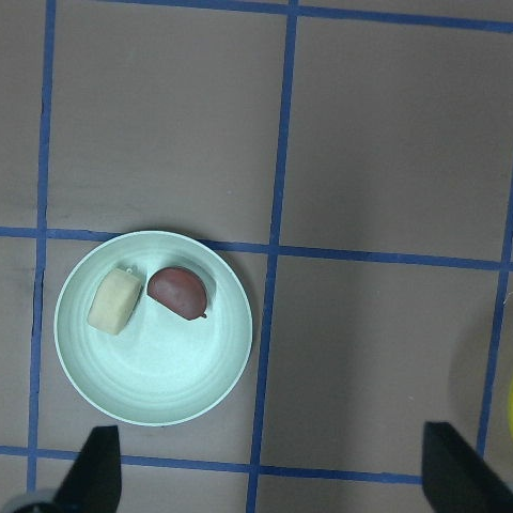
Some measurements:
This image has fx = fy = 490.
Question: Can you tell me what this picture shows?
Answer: It shows a pale green plate holding a cream item and a dark red item, on a grey surface marked with a grid of blue lines.

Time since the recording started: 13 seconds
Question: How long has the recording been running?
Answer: The recording has been running for 13 seconds.

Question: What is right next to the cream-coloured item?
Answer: A dark red item with a small nub is right next to it.

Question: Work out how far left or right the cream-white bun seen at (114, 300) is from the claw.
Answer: 12.4 centimeters left

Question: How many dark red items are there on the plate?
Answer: There is one dark red item on the plate.

